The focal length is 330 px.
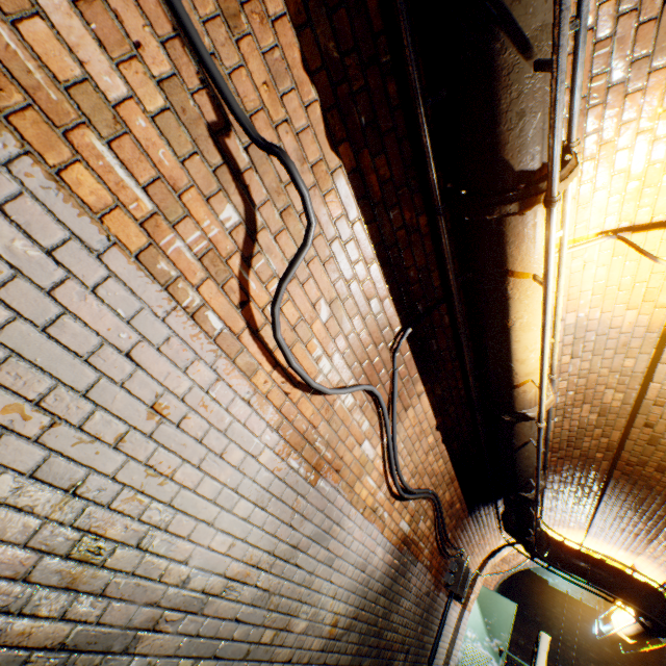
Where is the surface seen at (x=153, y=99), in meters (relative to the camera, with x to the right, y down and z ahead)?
(-0.62, -0.81, 1.16)

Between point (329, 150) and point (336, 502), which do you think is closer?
point (329, 150)

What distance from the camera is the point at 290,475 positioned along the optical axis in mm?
2100

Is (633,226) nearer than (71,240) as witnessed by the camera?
No

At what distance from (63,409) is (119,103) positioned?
1035 mm

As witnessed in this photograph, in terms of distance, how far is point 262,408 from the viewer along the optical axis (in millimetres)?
1821

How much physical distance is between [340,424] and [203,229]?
161cm

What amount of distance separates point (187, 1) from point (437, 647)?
819cm

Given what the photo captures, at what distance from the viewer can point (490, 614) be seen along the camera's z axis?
8.13 m

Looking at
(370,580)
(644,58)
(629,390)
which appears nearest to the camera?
(644,58)

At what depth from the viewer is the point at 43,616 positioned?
1181 millimetres

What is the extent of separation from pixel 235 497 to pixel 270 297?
3.57 ft

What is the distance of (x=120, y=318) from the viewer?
1.21 m

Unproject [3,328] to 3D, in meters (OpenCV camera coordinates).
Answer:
(-0.97, -0.01, 0.98)

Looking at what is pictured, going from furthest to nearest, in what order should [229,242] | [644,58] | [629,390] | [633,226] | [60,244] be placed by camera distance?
[629,390], [633,226], [644,58], [229,242], [60,244]

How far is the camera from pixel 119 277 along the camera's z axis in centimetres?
119

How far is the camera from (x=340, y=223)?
6.23 ft

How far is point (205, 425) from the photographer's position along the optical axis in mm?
1564

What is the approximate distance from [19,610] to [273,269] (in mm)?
1571

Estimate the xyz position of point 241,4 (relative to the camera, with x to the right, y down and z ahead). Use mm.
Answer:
(-346, -1247, 1265)

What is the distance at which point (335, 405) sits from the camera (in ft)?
7.62

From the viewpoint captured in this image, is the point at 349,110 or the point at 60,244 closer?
the point at 60,244

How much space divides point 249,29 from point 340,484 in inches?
107
